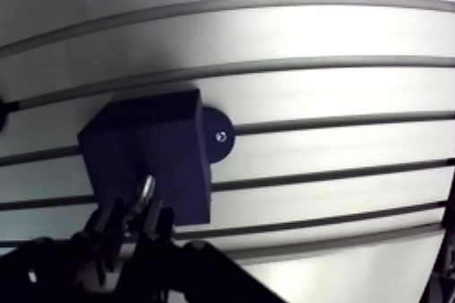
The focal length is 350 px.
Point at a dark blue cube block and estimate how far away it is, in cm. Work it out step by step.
Pixel: (142, 138)
Opposite edges: (87, 171), (206, 155)
Size in pixels = √((206 - 87)² + (171 - 155)²) = 120 px
Real size ≈ 7.7 cm
Depth = focal length · real size / size in pixels = 350 · 7.7 / 120 = 22.5 cm
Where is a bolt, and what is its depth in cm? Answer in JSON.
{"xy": [220, 135], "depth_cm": 26.2}
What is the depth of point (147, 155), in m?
0.21
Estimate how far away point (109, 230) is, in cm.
15.0
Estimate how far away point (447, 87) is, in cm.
24.2
